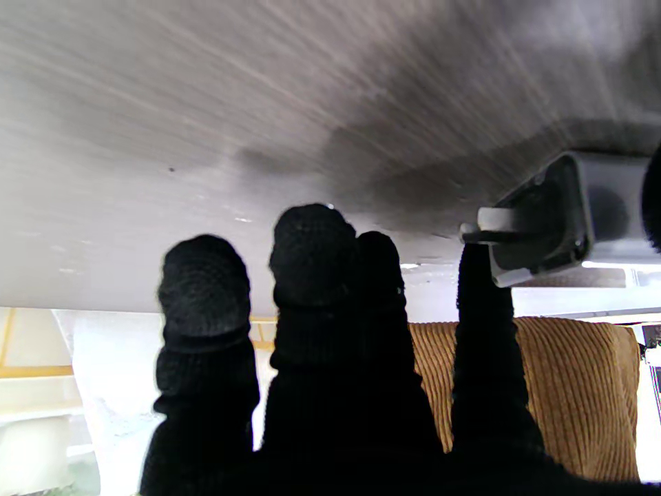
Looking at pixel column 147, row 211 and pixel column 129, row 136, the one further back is pixel column 147, row 211.
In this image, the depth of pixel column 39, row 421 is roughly 16 inches.
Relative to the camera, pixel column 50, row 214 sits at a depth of 5 inches.
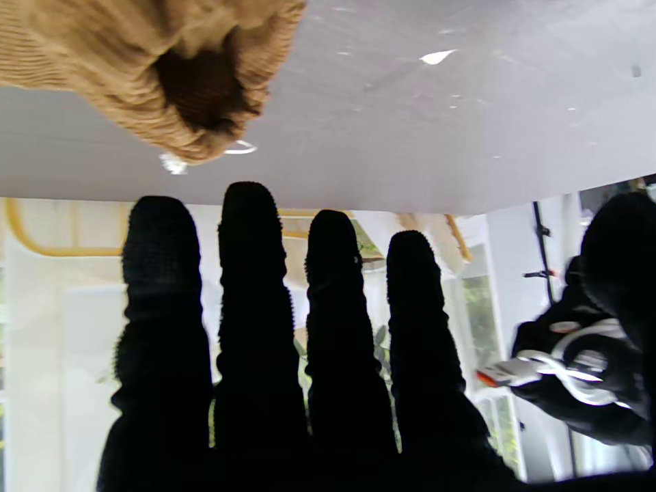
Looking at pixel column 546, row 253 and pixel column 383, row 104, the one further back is pixel column 546, row 253.
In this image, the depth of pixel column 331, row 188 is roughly 20 inches.
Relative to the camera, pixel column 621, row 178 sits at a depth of 28 inches.
